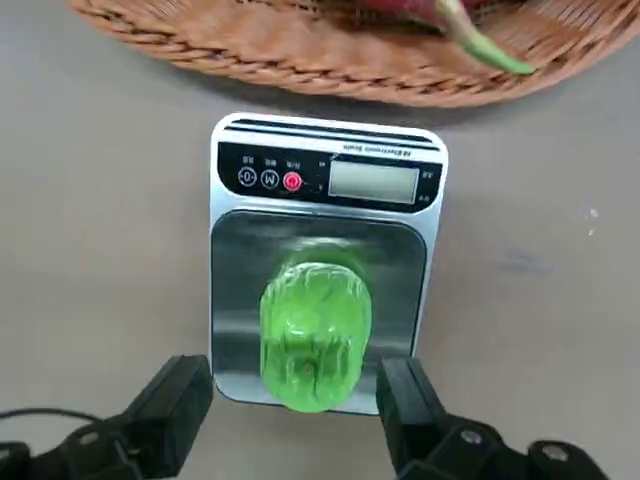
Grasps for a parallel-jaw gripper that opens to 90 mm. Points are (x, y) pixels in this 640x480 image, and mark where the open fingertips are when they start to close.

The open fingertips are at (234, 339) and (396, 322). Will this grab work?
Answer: Yes

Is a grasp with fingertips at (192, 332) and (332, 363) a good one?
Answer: No

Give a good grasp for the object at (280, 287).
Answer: [[240, 316], [385, 342]]

